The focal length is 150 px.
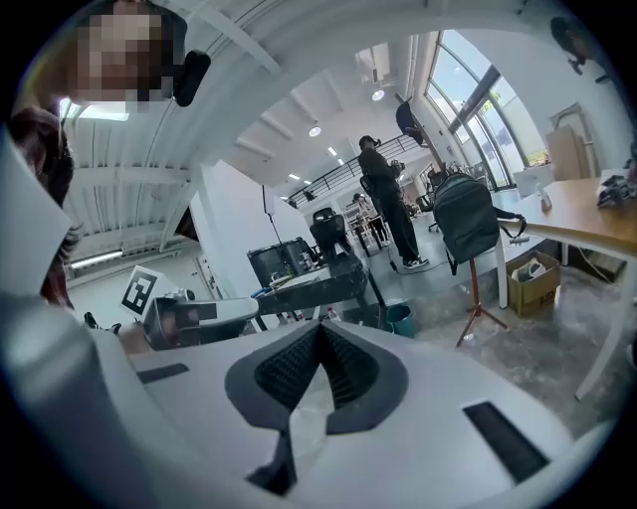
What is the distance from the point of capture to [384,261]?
95.94 inches

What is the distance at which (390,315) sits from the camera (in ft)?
3.839

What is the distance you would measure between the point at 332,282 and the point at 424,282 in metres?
1.049

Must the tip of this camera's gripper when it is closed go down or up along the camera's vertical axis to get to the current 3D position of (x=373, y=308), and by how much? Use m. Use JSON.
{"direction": "down", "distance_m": 0.465}

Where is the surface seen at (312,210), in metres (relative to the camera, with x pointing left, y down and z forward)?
(0.408, -1.764, 6.779)

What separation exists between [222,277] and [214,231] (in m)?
0.915

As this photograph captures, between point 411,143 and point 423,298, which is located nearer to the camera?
point 423,298

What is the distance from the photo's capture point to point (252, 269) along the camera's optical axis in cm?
182.6

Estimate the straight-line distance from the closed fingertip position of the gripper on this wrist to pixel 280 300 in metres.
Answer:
0.976

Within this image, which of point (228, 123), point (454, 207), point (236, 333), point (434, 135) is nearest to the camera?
point (236, 333)

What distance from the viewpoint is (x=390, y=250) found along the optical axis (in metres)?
2.972

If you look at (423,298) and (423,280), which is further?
(423,280)

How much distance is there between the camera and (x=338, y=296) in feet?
2.664

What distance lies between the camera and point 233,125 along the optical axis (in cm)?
131.5

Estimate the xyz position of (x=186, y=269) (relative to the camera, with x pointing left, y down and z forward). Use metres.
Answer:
(4.199, 0.672, 3.757)

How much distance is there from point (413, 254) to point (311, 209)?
5695 millimetres

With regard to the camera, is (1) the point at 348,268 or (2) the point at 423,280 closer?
(1) the point at 348,268

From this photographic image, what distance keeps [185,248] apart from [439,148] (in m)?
9.625

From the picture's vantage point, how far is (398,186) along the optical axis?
4.992 feet

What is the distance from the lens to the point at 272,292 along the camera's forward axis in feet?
3.391

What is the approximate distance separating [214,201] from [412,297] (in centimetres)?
239.0

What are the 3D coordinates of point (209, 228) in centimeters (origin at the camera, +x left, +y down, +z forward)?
(138.6, -25.4, 161.4)

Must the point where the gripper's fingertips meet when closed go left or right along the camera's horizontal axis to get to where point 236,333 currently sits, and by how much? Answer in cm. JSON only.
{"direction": "left", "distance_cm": 11.2}

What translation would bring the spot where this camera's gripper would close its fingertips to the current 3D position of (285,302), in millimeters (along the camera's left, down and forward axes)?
(237, 318, 870)

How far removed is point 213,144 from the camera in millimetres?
1453

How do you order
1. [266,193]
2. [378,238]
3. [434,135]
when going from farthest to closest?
[434,135] → [378,238] → [266,193]

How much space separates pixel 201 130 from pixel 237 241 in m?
1.527
